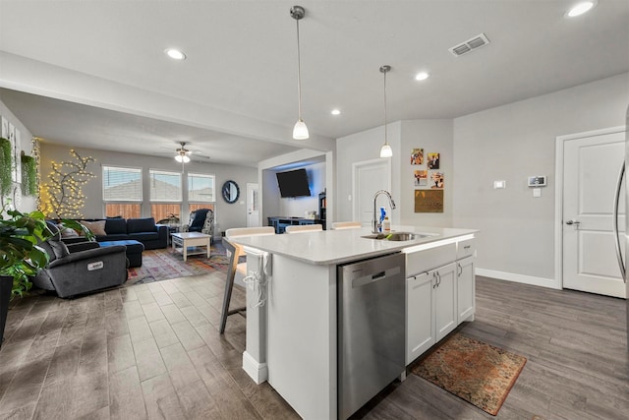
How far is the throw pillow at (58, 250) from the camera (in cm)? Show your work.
Opposite edges: (51, 240), (61, 258)
True span ~ 24.0 cm
Span in pixels = sqrt((61 - 51)**2 + (258 - 240)**2) = 21 px
Focal length ~ 260 px
Depth = focal length * true span / span in pixels = 260 * 24.0 / 21 = 297.1 cm
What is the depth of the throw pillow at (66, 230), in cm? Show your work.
Opposite edges: (57, 225), (78, 236)
True span ~ 37.8 cm
Span in pixels = sqrt((78 - 57)**2 + (236 - 225)**2) = 24 px
Depth = focal length * true span / span in pixels = 260 * 37.8 / 24 = 409.5 cm
